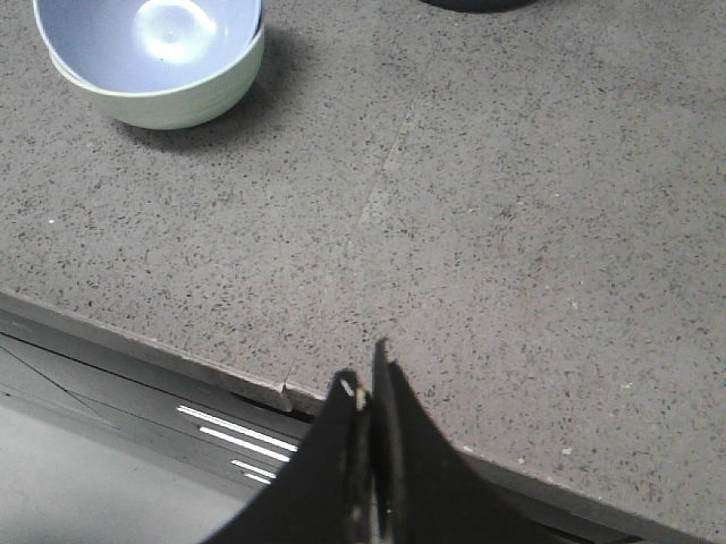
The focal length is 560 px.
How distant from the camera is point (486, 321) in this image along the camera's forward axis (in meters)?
0.30

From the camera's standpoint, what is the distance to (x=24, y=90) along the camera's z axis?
0.40 m

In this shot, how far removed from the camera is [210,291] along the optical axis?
1.034 ft

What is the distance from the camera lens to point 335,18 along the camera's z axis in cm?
44.0

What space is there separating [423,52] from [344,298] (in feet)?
0.70

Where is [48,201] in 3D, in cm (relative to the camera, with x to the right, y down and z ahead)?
(-19.4, -3.6, 35.1)

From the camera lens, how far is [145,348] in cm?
30.6

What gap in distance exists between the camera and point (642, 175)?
0.35 meters

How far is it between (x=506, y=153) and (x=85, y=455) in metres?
1.02

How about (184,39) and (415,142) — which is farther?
(184,39)

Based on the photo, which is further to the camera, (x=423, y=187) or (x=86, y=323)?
(x=423, y=187)

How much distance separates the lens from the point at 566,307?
0.31 m

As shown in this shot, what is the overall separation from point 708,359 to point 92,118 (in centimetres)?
40.3

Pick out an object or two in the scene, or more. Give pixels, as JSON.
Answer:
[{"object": "dark panel", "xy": [137, 396]}]

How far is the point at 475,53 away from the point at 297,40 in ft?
0.44

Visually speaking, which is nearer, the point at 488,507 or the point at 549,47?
the point at 488,507

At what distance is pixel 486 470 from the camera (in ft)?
0.90

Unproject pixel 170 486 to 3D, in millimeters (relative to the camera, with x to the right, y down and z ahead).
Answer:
(-343, 415, 1024)
